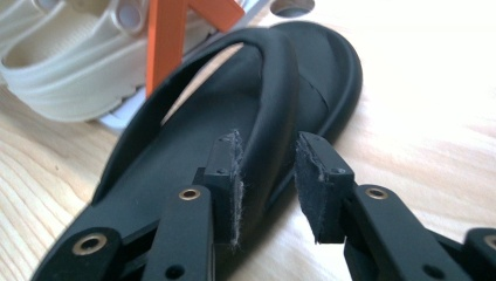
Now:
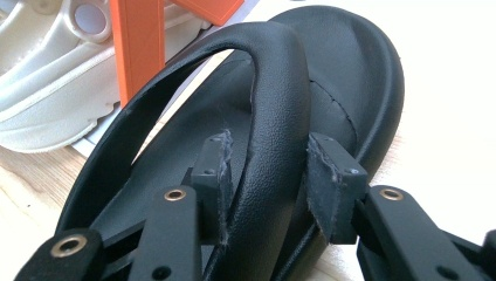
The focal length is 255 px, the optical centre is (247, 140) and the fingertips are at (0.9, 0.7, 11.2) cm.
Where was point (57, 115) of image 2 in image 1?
[93, 90]
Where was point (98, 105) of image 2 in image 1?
[125, 85]
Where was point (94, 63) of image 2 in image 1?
[128, 51]
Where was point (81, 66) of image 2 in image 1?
[118, 52]
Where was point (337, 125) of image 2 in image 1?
[315, 104]
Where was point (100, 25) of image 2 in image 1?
[135, 22]
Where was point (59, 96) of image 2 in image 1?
[97, 74]
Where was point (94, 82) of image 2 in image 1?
[125, 66]
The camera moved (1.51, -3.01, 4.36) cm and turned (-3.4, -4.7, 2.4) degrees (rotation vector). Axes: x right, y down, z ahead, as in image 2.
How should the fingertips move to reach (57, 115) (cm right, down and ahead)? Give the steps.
In image 1: (93, 90)
Lens distortion: small
Corrected for the turn = (93, 90) rotated by (3.4, 4.7, -2.4) degrees = (116, 83)
Parallax in x = 116 − 57 = 59 px
Pixels from centre = 116 − 247 = -131 px
Depth = (focal length × move right − pixels from centre × move ahead) ÷ parallax = (255 × 1.51 − (-131) × 4.36) ÷ 59 = (385.05 − (-571.16)) ÷ 59 = 956.21 ÷ 59 = 16.2 cm
Right of the camera = (x − centre x) × depth ÷ focal length = (57 − 247) × 16.2 ÷ 255 = -12.1 cm
Down from the camera = (y − centre y) × depth ÷ focal length = (115 − 140) × 16.2 ÷ 255 = -1.6 cm
Offset = (right, down, depth) − fingertips = (-12.1, -1.6, 16.2) − (0.9, 0.7, 11.2) = (-13.0, -2.3, 5.0) cm
Between the fingers? no
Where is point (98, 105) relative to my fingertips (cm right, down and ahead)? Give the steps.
In image 1: (125, 85)
Lens distortion: small
Corrected for the turn = (125, 85) rotated by (3.4, 4.7, -2.4) degrees = (146, 76)
Parallax in x = 146 − 98 = 48 px
Pixels from centre = 146 − 247 = -101 px
Depth = (focal length × move right − pixels from centre × move ahead) ÷ parallax = (255 × 1.51 − (-101) × 4.36) ÷ 48 = (385.05 − (-440.36)) ÷ 48 = 825.41 ÷ 48 = 17.2 cm
Right of the camera = (x − centre x) × depth ÷ focal length = (98 − 247) × 17.2 ÷ 255 = -10.1 cm
Down from the camera = (y − centre y) × depth ÷ focal length = (105 − 140) × 17.2 ÷ 255 = -2.4 cm
Offset = (right, down, depth) − fingertips = (-10.1, -2.4, 17.2) − (0.9, 0.7, 11.2) = (-11.0, -3.1, 6.0) cm
Between the fingers? no
